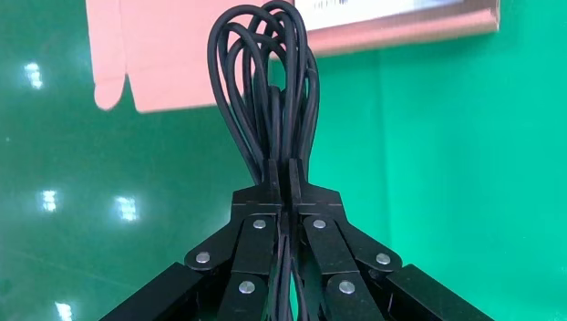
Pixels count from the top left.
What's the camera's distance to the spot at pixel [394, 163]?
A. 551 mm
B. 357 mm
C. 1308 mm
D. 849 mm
B

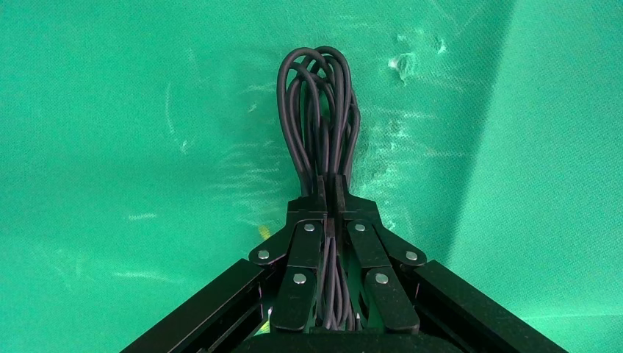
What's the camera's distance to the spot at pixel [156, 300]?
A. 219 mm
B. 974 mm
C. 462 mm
A

